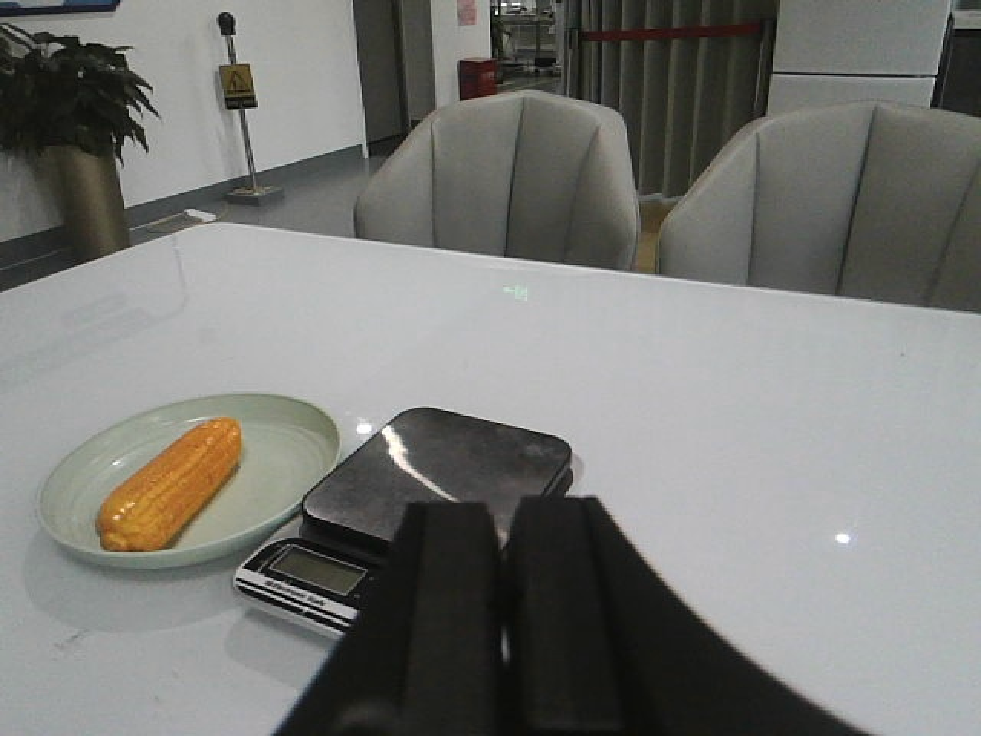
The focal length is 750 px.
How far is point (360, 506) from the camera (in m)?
0.458
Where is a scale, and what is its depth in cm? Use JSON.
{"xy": [311, 575], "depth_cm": 42.5}
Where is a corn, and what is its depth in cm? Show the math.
Location: (147, 509)
Edges: (102, 547), (239, 438)
Size in pixels = √((239 − 102)² + (547 − 438)²) = 175 px
Real size ≈ 11.6 cm
Distance from the camera = focal length × real size ÷ size in pixels = 750 × 11.6 ÷ 175 = 49.7 cm
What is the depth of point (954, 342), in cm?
73.8
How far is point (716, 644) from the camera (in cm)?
7.5
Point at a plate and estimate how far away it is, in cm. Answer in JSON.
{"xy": [292, 440], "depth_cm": 58.6}
